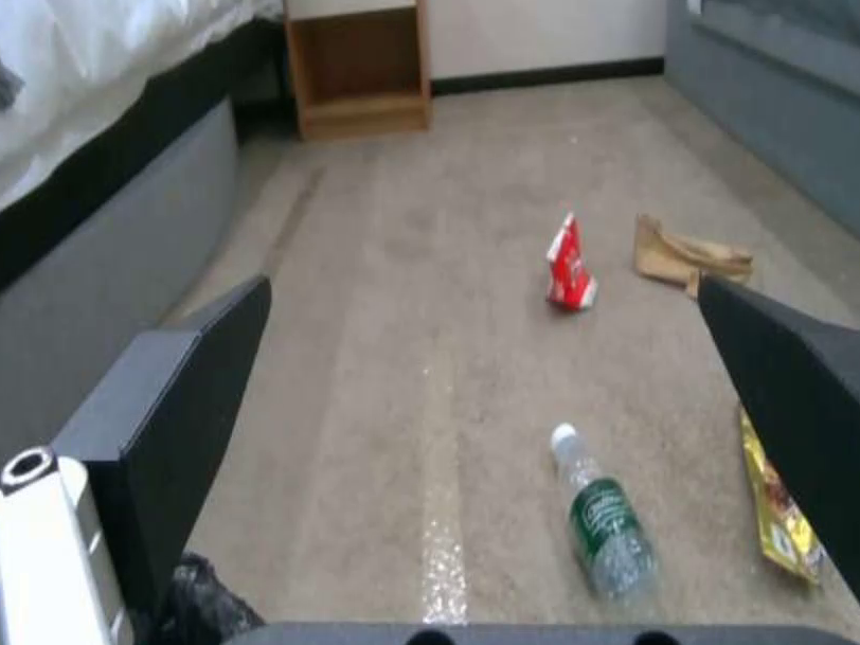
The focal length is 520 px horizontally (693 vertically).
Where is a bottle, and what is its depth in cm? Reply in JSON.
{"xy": [613, 548], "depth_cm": 45.3}
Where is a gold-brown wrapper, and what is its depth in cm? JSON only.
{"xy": [790, 542], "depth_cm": 48.5}
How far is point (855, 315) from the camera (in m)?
0.752
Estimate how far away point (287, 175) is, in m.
1.396
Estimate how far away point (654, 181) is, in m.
1.168
